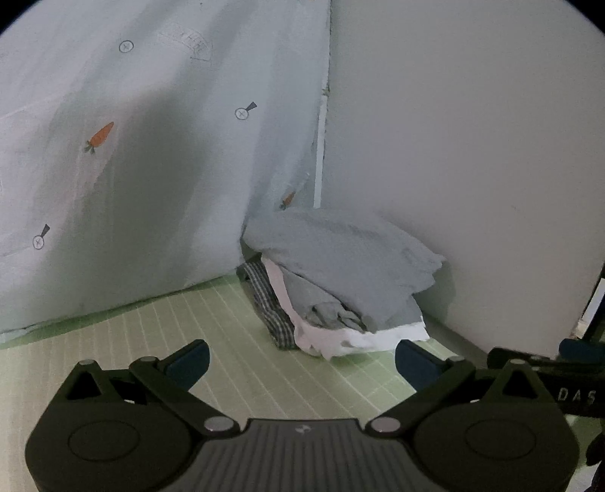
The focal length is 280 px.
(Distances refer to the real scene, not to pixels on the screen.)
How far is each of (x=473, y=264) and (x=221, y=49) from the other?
64.3 centimetres

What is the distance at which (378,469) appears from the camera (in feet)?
0.15

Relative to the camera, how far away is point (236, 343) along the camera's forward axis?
1.803 ft

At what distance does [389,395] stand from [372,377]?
0.159ft

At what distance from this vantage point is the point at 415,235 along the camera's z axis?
1.767ft

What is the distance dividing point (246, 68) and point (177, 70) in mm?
148

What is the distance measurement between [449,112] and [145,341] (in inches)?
29.92

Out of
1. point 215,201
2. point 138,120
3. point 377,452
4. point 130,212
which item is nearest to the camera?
point 377,452

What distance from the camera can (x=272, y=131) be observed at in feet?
1.88

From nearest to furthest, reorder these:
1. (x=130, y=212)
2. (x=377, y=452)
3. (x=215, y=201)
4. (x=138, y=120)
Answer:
(x=377, y=452), (x=138, y=120), (x=130, y=212), (x=215, y=201)

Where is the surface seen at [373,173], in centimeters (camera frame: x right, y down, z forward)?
(16.1, -21.7, 58.3)

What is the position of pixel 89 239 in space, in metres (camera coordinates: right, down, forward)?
(-0.387, -0.060, 0.406)

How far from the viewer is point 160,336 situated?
549 mm

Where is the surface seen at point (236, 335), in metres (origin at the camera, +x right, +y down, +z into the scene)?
(-0.135, 0.133, 0.569)

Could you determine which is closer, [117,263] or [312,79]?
[117,263]

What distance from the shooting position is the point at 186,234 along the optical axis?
53.8 centimetres

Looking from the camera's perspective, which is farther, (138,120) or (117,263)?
(117,263)

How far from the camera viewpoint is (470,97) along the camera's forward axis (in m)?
0.36

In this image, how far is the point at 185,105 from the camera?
42.8 cm

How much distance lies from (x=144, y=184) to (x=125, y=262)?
158mm

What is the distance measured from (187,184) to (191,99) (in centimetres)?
16.9

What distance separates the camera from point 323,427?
0.194 ft

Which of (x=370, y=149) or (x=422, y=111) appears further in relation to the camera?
(x=370, y=149)
